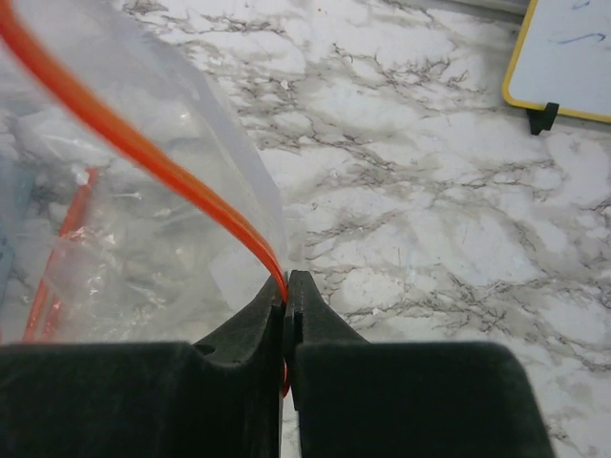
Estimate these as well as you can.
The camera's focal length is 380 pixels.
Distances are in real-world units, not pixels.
Q: How far is it from pixel x=344, y=308 over to pixel x=514, y=123?
A: 31.2 centimetres
Q: What is the depth value of pixel x=514, y=123?
A: 46.3 centimetres
Q: How far is pixel x=127, y=101 from me, looking through this camera?
A: 42.7 centimetres
Q: Measure the straight-line distance from pixel x=595, y=402 to pixel x=127, y=101.
A: 62.4 centimetres
Q: What's the depth to pixel x=394, y=281?
A: 41.5 centimetres
Q: I'm wondering how far pixel x=303, y=103 is from pixel x=549, y=221.
A: 32.5 centimetres
